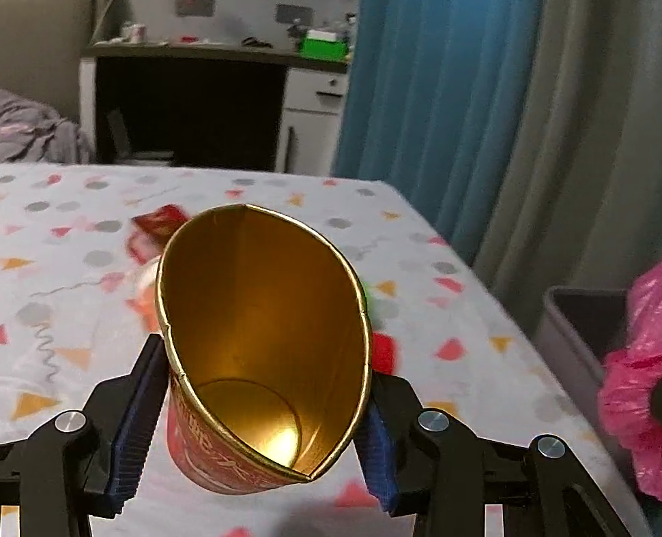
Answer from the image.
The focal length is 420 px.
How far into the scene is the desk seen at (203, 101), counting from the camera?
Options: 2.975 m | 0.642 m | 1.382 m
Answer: 1.382 m
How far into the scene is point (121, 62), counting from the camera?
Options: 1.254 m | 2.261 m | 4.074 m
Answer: 1.254 m
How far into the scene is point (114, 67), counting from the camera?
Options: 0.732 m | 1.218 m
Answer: 1.218 m
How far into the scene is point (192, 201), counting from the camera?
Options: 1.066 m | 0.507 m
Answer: 0.507 m
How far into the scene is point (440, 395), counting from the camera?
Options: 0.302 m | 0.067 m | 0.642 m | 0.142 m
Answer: 0.302 m
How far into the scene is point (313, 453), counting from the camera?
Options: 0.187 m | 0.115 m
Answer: 0.115 m
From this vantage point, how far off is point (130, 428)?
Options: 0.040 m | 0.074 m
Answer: 0.074 m
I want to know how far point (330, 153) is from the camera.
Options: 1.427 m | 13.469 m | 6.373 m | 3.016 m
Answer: 1.427 m
